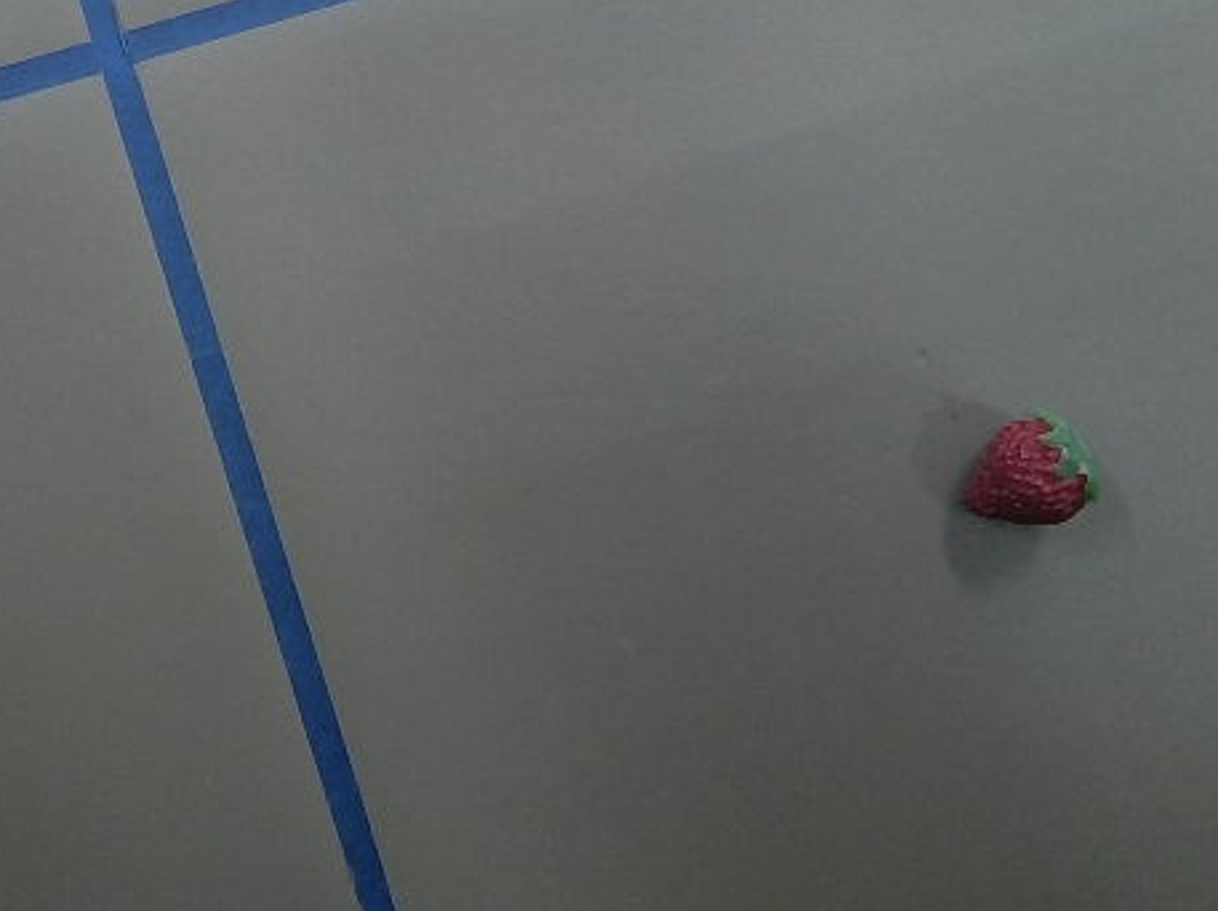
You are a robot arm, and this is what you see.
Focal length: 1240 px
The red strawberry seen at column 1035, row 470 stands 3 cm high.
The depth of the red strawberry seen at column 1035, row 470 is 35 cm.
